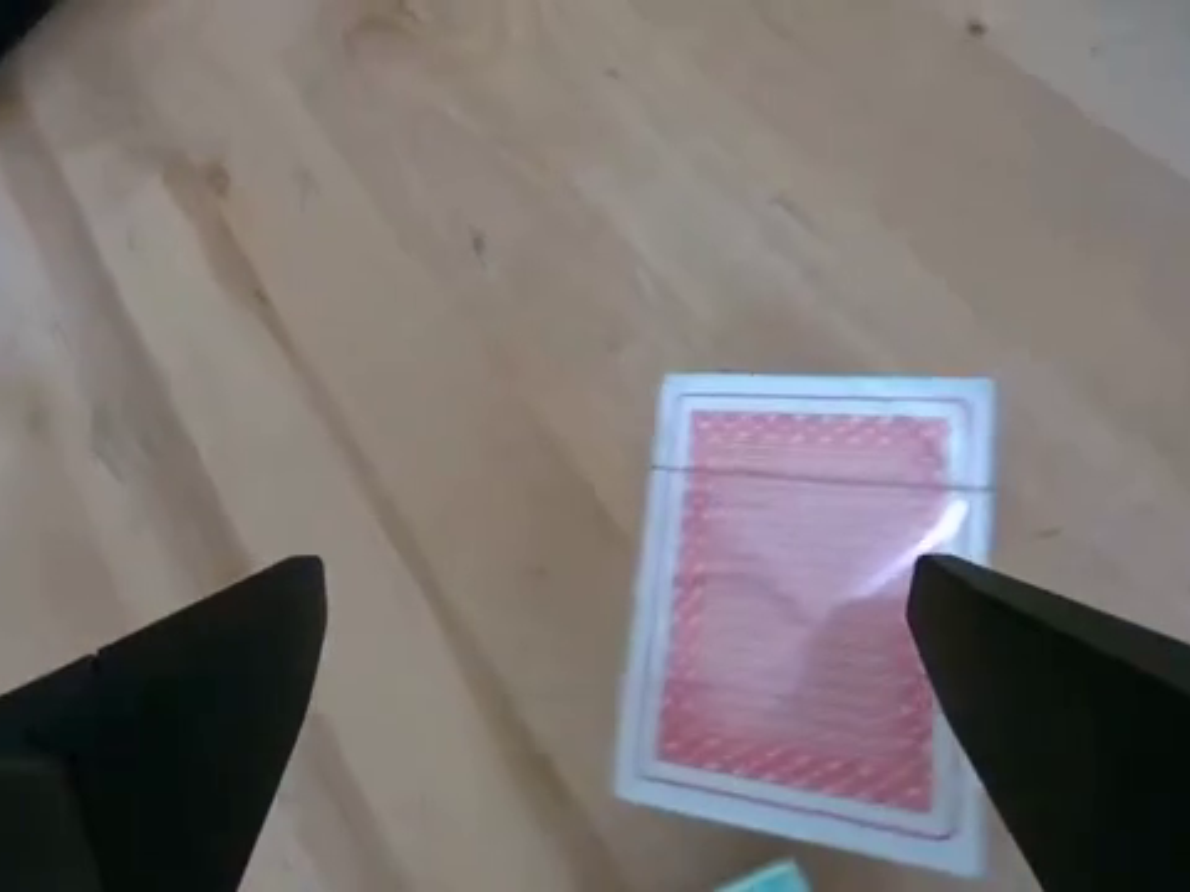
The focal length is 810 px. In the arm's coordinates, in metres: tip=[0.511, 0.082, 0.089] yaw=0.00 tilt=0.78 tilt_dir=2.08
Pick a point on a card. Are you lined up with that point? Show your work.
Card: at (819, 472)
Where the gripper would land, going straight down: (725, 627)
Gap right in the picture ≈ 0.021 m
Gap up in the picture ≈ 0.031 m
Picture right, in the arm's axes = (cos(yaw), sin(yaw)) = (cos(0.00), sin(0.00)) = (1.000, 0.000)
Picture up, in the arm's axes = (-sin(yaw), cos(yaw)) = (0.000, 1.000)
Move = gap right * picture right + gap up * picture up = 0.021 * (1.000, 0.000) + 0.031 * (0.000, 1.000) = (0.021, 0.031) m
New position = tip + move = (0.511, 0.082) + (0.021, 0.031) = (0.532, 0.113) m
Length of the move = sqrt(0.021^2 + 0.031^2) = 0.037 m
Lined up (within 0.02 m)? 0.037 >= 0.02, so no
